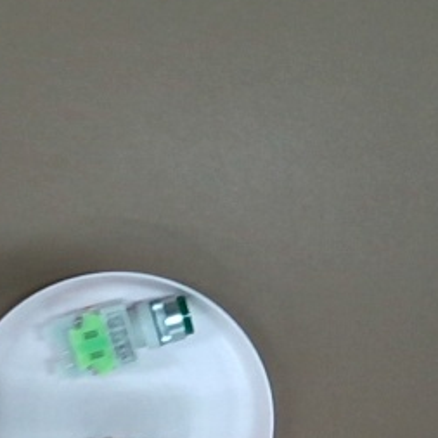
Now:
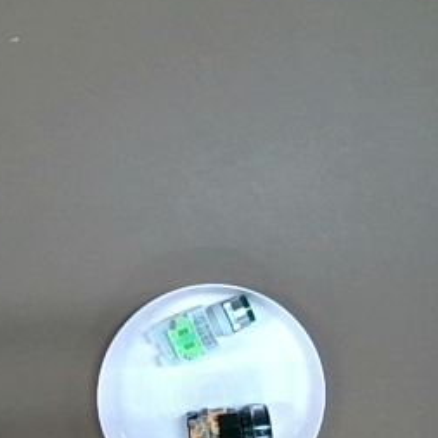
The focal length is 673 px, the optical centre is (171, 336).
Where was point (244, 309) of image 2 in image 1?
[181, 315]
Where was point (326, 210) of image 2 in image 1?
[311, 196]
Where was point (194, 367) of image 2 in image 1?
[100, 384]
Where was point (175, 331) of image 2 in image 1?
[80, 332]
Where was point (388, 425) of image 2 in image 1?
out of view
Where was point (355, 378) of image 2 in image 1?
[314, 426]
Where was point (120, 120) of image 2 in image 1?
[45, 20]
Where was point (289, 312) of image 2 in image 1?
[240, 327]
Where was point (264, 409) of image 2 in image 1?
out of view
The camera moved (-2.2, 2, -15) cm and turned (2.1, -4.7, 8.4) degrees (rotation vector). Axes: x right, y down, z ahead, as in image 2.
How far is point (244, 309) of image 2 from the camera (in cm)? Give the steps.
In image 1: (181, 315)
Lens distortion: small
Corrected for the turn = (181, 315) rotated by (-2.1, 4.7, -8.4) degrees = (235, 334)
Disparity in y = 334 - 309 = 25 px
Pixels from centre = 334 - 336 = -2 px
Depth = (focal length * move down - pixels from centre * move ahead) / disparity = (673 * 2 - (-2) * (-15)) / 25 = (1346 - 30) / 25 = 1316 / 25 = 52.6 cm
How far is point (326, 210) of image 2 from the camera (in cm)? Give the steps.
In image 1: (311, 196)
Lens distortion: small
Corrected for the turn = (311, 196) rotated by (-2.1, 4.7, -8.4) degrees = (348, 196)
Disparity in x = 348 - 326 = 22 px
Pixels from centre = 348 - 171 = 177 px
Depth = (focal length * move right - pixels from centre * move ahead) / disparity = (673 * (-2.2) - 177 * (-15)) / 22 = (-1480.6 - (-2655)) / 22 = 1174.4 / 22 = 53.4 cm
